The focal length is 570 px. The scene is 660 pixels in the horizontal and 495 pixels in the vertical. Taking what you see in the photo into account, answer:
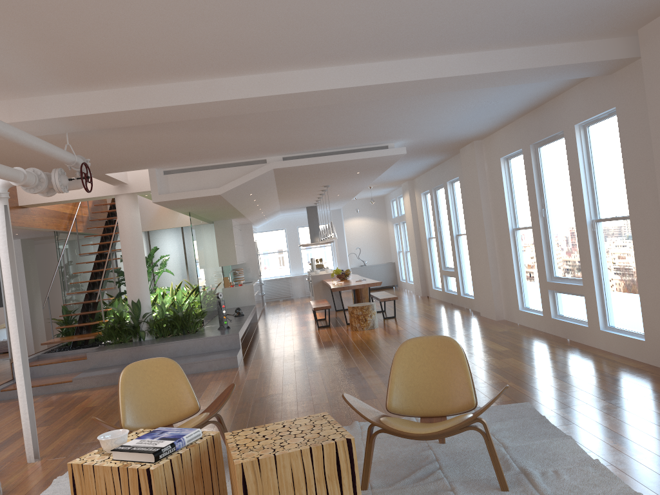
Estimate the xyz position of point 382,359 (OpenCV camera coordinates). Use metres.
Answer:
(0.62, 1.33, 6.76)

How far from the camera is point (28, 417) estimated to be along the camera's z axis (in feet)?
14.8

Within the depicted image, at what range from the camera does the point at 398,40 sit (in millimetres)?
4066

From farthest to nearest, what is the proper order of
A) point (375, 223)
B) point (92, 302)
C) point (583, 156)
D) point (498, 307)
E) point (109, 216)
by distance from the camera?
point (375, 223) → point (109, 216) → point (92, 302) → point (498, 307) → point (583, 156)

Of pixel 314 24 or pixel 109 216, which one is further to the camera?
pixel 109 216

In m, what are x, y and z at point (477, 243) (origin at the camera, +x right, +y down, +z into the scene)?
(2.31, -0.06, 8.96)

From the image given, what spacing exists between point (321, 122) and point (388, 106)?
74 cm

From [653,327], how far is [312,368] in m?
3.59

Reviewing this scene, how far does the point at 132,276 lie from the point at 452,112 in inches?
205

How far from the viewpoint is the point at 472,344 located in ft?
23.0

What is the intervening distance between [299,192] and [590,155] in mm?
6097

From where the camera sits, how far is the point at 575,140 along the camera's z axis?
5.91 m

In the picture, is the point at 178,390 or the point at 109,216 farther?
the point at 109,216

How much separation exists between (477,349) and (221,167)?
4.04 metres

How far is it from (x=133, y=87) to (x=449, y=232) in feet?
25.6

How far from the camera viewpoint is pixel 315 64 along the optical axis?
14.3 feet

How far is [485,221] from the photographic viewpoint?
854 centimetres

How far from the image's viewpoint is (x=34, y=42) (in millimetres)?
3340

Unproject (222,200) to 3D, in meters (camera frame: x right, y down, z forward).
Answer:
(-1.57, -0.68, 8.30)

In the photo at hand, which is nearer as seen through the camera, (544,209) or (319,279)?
(544,209)

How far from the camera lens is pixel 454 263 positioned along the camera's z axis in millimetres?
10751

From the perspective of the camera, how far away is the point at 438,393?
3556 millimetres

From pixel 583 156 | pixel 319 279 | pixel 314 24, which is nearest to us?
pixel 314 24
